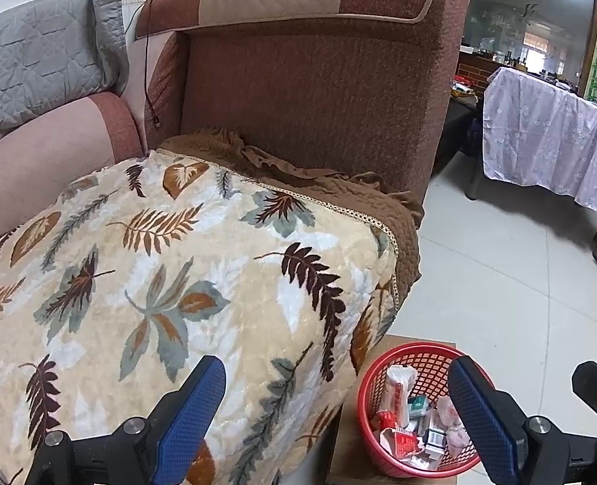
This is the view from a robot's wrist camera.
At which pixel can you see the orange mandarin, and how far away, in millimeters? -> I can't see the orange mandarin here.
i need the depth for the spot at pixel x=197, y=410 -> 92 mm
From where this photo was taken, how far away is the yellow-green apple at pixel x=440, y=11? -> I don't see any yellow-green apple in this image.
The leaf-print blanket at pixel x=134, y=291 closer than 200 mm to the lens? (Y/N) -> N
